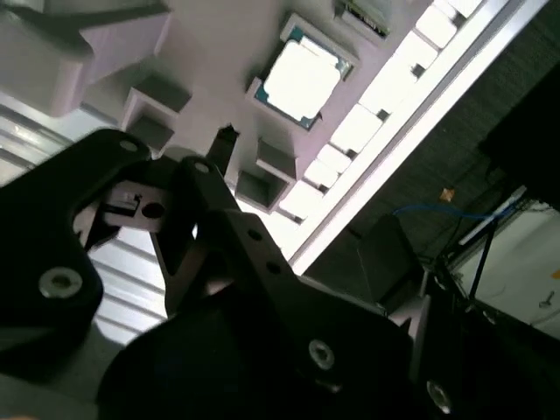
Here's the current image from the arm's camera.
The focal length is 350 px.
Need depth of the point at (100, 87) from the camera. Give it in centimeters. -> ~25.8 centimeters
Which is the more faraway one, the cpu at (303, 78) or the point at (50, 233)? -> the cpu at (303, 78)
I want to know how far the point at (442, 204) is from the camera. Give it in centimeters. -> ~127.7 centimeters
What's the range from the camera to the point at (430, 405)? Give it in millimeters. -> ~64 millimeters
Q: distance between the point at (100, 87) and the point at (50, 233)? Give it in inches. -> ~9.1 inches
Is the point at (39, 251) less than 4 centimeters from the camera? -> no
